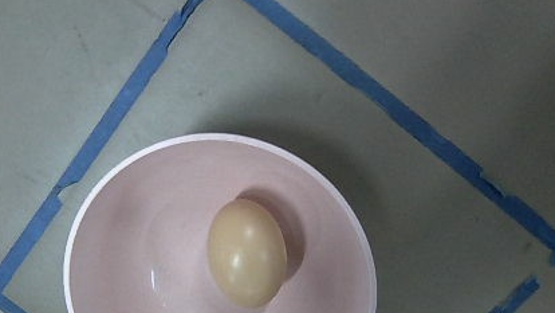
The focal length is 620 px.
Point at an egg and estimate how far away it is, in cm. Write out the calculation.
Position in the image: (247, 257)
Endpoints: (246, 199), (246, 306)
Size in pixels = 306 − 199 = 107 px
Physical size ≈ 5.7 cm
Distance from the camera = focal length × physical size / size in pixels = 620 × 5.7 / 107 = 33.0 cm
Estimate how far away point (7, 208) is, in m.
0.369
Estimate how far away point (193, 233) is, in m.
0.354
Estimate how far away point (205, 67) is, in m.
0.334
